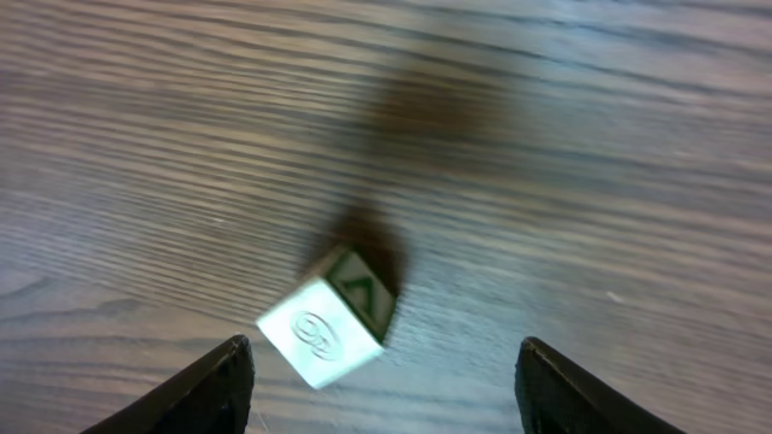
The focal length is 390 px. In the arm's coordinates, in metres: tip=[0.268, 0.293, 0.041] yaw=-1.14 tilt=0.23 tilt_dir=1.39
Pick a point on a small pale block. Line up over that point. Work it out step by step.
Small pale block: at (328, 316)
Going straight down, the gripper lands at: (408, 274)
Error right in the image ≈ -0.020 m
Error up in the image ≈ -0.001 m
Image right, in the arm's axes = (cos(yaw), sin(yaw)) = (cos(-1.14), sin(-1.14)) = (0.418, -0.909)
Image up, in the arm's axes = (-sin(yaw), cos(yaw)) = (0.909, 0.418)
Move = error right * image right + error up * image up = -0.020 * (0.418, -0.909) + (-0.001) * (0.909, 0.418) = (-0.009, 0.018) m
New position = tip + move = (0.268, 0.293) + (-0.009, 0.018) = (0.259, 0.311) m
Distance to move = sqrt((-0.009)^2 + 0.018^2) = 0.02012 m
Lined up to begin with (within 0.02 m)? 0.02012 >= 0.02, so no
